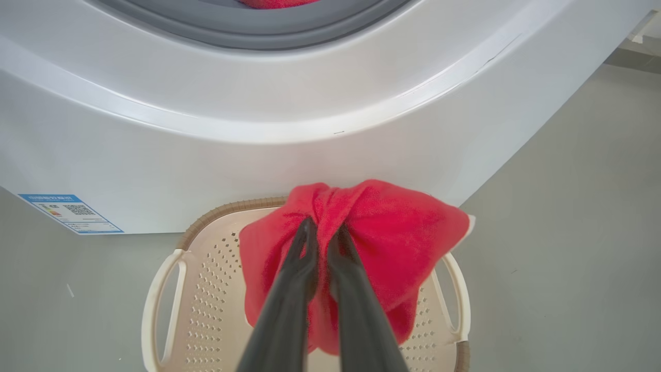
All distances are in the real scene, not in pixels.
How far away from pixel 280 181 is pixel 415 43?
199mm

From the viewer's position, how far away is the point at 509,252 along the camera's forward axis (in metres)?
0.483

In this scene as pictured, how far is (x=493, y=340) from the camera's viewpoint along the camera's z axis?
39.1cm

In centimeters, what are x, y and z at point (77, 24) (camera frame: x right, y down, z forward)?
(-17.9, -12.3, 16.2)

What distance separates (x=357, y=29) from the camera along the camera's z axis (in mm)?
192

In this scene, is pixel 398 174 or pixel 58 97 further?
pixel 398 174

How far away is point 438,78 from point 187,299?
0.344m

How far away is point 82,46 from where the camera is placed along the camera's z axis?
0.175 m

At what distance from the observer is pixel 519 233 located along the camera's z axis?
511 mm

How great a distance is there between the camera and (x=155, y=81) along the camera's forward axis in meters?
0.205

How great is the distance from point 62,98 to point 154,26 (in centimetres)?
9.9

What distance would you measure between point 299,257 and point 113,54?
22.7cm

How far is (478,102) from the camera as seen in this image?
9.28 inches

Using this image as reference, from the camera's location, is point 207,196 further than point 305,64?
Yes

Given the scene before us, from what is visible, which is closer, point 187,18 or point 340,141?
point 187,18

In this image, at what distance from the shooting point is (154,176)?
27.7 cm

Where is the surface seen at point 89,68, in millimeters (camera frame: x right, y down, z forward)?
(-191, -103, 187)
